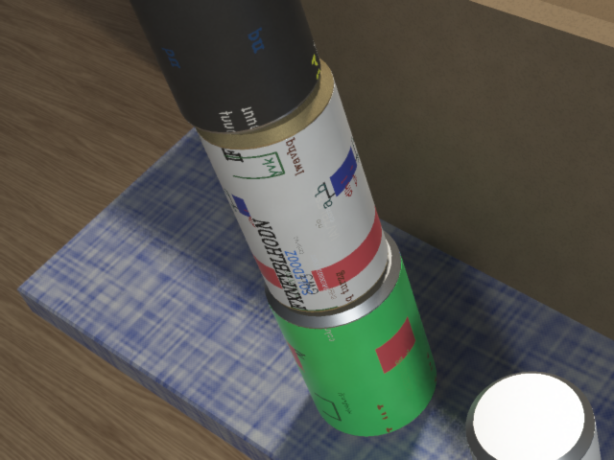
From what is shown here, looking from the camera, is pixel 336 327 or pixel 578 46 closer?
pixel 578 46

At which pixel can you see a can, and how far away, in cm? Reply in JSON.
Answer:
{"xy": [365, 356], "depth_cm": 57.2}

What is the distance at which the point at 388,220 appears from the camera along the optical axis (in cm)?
73.9

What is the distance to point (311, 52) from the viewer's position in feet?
1.54

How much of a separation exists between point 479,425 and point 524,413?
0.063ft

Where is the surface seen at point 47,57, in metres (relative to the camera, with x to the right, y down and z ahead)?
(-0.654, -0.437, 2.780)

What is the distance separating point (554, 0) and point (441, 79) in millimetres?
316

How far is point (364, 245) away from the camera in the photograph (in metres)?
0.54

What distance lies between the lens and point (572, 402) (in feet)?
1.49

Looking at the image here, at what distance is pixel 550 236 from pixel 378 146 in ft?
0.42

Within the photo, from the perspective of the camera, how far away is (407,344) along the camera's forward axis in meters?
0.59

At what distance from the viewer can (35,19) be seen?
9.585 ft

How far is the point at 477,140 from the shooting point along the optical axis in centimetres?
59.2

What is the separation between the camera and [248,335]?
0.71m

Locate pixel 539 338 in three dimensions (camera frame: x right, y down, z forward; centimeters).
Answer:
(13.6, 6.4, 64.4)

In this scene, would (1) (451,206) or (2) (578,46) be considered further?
(1) (451,206)

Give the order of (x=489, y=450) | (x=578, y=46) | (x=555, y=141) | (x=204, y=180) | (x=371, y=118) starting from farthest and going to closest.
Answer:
(x=204, y=180), (x=371, y=118), (x=555, y=141), (x=578, y=46), (x=489, y=450)

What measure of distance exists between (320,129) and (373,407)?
190mm
